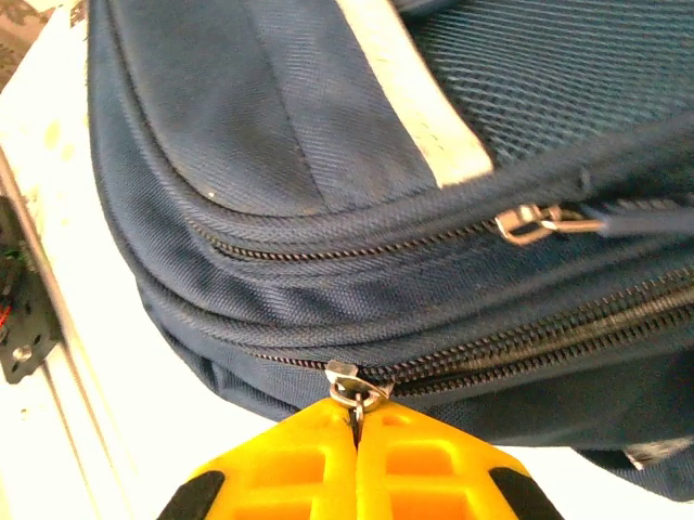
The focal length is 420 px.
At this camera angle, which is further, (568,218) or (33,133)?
(33,133)

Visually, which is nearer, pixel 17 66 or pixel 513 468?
pixel 513 468

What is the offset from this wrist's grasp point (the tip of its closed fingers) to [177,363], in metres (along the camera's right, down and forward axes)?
(-0.121, 0.036, 0.198)

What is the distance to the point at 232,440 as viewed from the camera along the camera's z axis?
26.0 centimetres

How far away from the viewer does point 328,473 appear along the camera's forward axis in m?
0.062

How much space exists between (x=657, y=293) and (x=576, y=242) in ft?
0.059

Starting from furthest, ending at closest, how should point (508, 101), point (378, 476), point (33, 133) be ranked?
1. point (33, 133)
2. point (508, 101)
3. point (378, 476)

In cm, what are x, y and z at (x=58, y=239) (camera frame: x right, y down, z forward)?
(-26.8, -1.8, 38.4)

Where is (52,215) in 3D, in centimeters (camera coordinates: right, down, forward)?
(-28.2, -4.2, 39.7)

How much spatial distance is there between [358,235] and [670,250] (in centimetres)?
5.7

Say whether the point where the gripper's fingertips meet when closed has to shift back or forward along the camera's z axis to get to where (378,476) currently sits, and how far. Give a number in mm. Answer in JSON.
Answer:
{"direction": "back", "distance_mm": 32}

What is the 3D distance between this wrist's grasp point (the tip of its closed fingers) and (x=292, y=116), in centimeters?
6.9

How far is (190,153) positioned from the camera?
0.310ft

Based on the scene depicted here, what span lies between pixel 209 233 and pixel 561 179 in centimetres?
6.7

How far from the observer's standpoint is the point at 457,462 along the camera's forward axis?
0.218 feet

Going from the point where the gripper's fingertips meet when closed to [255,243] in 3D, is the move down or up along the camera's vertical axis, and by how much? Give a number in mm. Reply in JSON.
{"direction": "up", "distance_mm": 39}

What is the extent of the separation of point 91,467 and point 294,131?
33.0 cm

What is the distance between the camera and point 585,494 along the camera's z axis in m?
0.177

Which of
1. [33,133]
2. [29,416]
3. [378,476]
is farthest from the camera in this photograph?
[33,133]

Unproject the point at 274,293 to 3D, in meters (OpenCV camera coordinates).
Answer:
(-0.015, 0.007, 0.085)

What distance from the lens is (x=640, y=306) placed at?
78 millimetres

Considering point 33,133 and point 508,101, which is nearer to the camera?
point 508,101

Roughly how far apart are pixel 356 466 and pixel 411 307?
0.030m

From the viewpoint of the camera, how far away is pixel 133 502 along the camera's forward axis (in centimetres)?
28.2

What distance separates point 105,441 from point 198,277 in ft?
0.946

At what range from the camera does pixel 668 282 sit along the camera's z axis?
77 millimetres

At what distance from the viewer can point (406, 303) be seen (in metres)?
0.081
